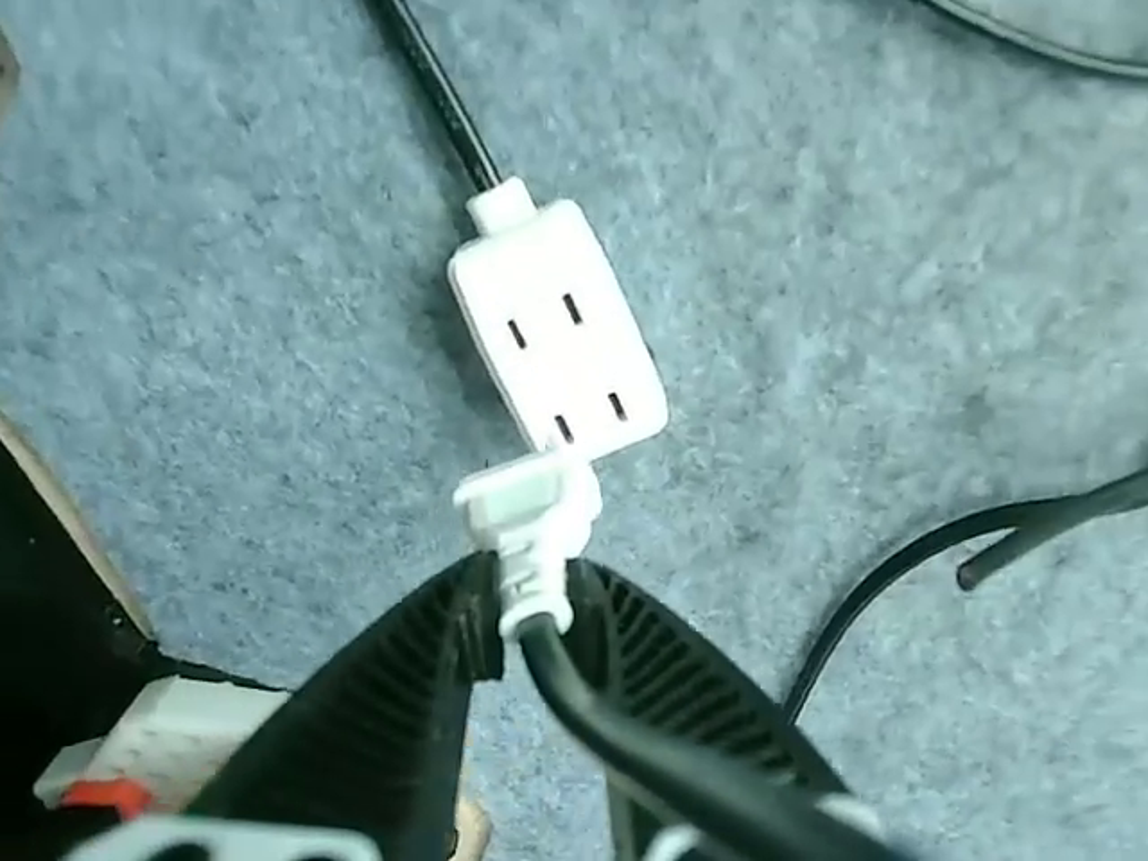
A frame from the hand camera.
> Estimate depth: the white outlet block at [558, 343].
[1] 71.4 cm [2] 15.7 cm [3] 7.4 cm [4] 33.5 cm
[2] 15.7 cm
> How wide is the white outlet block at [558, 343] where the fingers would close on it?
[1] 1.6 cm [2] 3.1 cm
[2] 3.1 cm
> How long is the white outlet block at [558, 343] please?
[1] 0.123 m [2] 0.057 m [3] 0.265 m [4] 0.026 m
[2] 0.057 m
